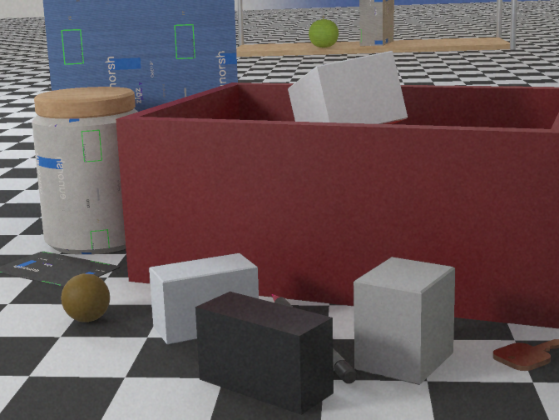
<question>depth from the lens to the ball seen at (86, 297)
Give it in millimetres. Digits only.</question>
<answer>555</answer>
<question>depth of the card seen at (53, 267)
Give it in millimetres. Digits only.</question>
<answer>678</answer>
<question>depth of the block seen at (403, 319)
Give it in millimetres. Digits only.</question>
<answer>467</answer>
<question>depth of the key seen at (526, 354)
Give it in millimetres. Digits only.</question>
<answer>499</answer>
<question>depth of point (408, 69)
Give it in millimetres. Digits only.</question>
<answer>1907</answer>
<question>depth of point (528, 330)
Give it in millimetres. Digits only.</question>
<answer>539</answer>
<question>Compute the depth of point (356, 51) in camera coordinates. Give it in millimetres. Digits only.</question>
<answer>2299</answer>
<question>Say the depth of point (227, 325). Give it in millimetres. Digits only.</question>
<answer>463</answer>
